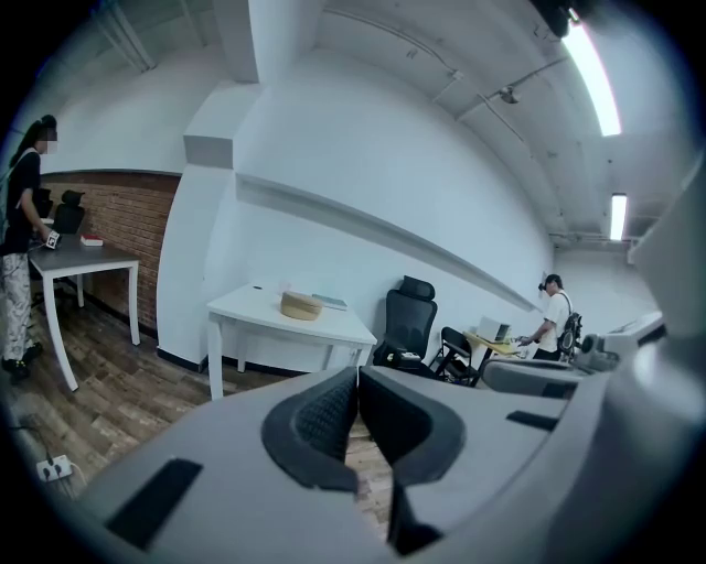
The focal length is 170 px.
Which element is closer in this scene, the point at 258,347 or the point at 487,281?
the point at 258,347

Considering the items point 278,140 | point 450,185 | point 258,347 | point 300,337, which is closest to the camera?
point 300,337

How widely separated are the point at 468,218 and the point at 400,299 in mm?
1095

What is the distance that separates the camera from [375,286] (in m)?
1.410

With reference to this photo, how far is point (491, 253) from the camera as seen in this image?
1.611 metres

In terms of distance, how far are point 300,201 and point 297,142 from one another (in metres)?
0.425

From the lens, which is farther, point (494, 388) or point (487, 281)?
point (487, 281)

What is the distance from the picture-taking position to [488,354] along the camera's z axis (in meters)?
1.622

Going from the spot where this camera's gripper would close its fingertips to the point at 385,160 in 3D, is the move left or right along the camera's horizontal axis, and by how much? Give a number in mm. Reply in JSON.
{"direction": "right", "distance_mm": 226}

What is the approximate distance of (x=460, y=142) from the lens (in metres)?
1.310

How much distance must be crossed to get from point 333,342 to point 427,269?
1190 mm

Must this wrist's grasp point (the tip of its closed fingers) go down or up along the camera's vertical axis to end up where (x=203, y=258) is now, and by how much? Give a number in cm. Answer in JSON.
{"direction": "up", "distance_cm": 20.4}

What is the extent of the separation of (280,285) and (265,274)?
0.209m

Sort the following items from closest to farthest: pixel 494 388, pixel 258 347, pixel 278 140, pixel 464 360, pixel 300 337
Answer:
pixel 494 388 → pixel 300 337 → pixel 278 140 → pixel 258 347 → pixel 464 360

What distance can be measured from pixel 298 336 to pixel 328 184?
97.4cm

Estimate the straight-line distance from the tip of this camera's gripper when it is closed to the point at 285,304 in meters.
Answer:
0.751

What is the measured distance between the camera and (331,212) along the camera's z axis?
122.1cm

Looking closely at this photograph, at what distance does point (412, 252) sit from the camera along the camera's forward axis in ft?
4.812

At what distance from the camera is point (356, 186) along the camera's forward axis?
3.580 ft

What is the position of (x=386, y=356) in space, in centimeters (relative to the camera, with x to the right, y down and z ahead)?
(20.7, 50.1, 104.6)

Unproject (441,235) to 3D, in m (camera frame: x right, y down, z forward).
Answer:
(0.766, -0.415, 1.355)

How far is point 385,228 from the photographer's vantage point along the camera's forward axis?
1362mm

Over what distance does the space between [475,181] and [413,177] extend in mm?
899

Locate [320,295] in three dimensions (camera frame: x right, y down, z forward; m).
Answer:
(-0.273, 0.110, 1.272)

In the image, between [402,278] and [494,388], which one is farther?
[402,278]

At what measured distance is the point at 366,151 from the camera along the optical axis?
3.506 feet

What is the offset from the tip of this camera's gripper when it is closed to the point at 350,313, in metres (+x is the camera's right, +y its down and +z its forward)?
(-0.046, 0.174, 1.062)
